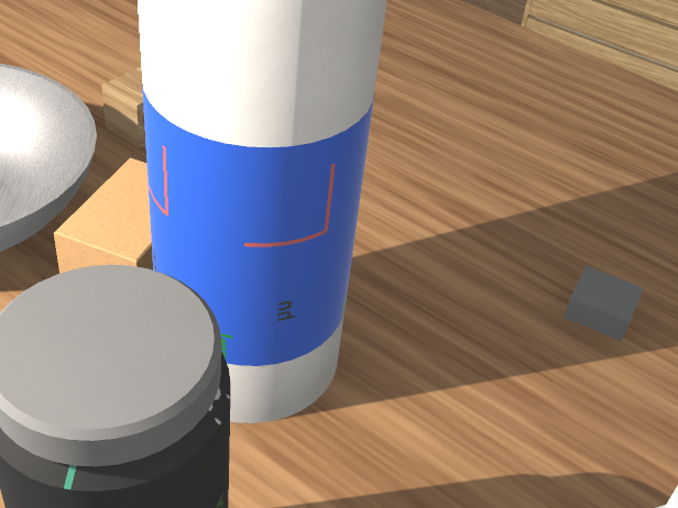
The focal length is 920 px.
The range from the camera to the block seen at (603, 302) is 19.0 inches.
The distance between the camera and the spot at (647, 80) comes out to 27.1 inches.
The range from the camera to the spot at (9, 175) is 20.9 inches.
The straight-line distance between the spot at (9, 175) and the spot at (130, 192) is 4.4 inches.
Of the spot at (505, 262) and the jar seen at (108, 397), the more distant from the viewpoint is the spot at (505, 262).
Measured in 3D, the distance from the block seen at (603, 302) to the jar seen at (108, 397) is 12.4 inches.
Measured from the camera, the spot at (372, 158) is 22.9 inches away.
